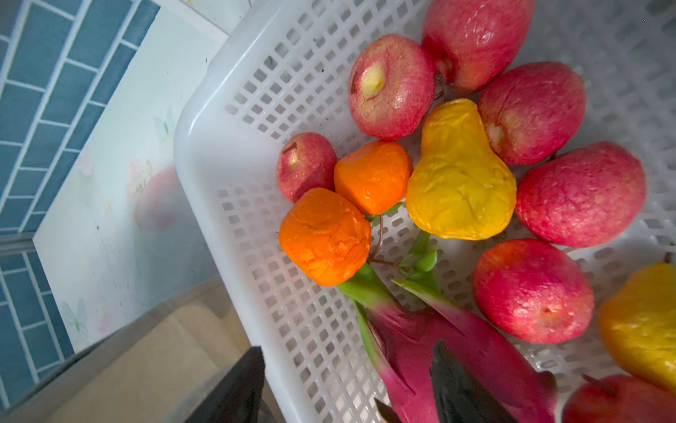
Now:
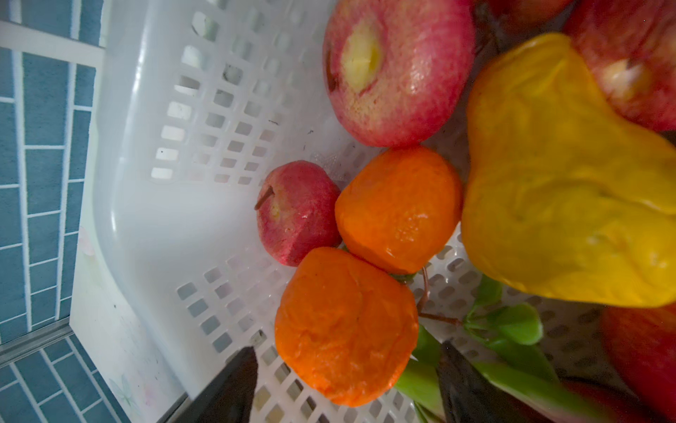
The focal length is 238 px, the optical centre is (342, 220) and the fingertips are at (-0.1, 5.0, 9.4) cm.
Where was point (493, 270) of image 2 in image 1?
[416, 212]
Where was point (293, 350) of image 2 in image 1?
[294, 234]
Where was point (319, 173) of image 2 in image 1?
[329, 144]
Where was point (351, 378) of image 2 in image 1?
[326, 254]
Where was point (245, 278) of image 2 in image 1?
[259, 201]
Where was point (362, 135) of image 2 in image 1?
[363, 124]
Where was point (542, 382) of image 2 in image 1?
[431, 289]
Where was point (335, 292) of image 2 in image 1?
[327, 206]
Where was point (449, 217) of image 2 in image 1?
[401, 182]
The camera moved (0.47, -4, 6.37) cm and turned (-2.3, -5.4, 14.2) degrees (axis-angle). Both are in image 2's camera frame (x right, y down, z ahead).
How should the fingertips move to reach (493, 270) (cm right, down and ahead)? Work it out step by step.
Same point in image 1: (416, 212)
Lens distortion: small
Without the rotation = (416, 212) rotated by (2.3, 5.4, -14.2) degrees = (436, 181)
Shift in y = 181 − 270 = -89 px
Pixels from centre = 181 − 220 = -39 px
Depth = (focal length × move down − pixels from centre × move ahead) / shift = (238 × (-4) − (-39) × 6.37) / (-89) = (-952 − (-248.43)) / (-89) = -703.57 / (-89) = 7.9 cm
Right of the camera = (x − centre x) × depth / focal length = (493 − 342) × 7.9 / 238 = 5.0 cm
Down from the camera = (y − centre y) × depth / focal length = (270 − 220) × 7.9 / 238 = 1.7 cm
Offset = (right, down, depth) − fingertips = (5.0, 1.7, 7.9) − (-0.1, 5.0, 9.4) = (5.1, -3.3, -1.5) cm
Would closing now pinch that exact spot? no
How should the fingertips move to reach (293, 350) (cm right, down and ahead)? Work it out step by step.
Same point in image 1: (294, 234)
Lens distortion: small
Without the rotation = (294, 234) rotated by (2.3, 5.4, -14.2) degrees = (320, 233)
Shift in y = 233 − 350 = -117 px
Pixels from centre = 233 − 220 = 13 px
Depth = (focal length × move down − pixels from centre × move ahead) / shift = (238 × (-4) − 13 × 6.37) / (-117) = (-952 − 82.81) / (-117) = -1034.81 / (-117) = 8.8 cm
Right of the camera ≈ -1.8 cm
Down from the camera ≈ 4.5 cm
Offset = (right, down, depth) − fingertips = (-1.8, 4.5, 8.8) − (-0.1, 5.0, 9.4) = (-1.7, -0.5, -0.6) cm
Would closing now pinch that exact spot? yes
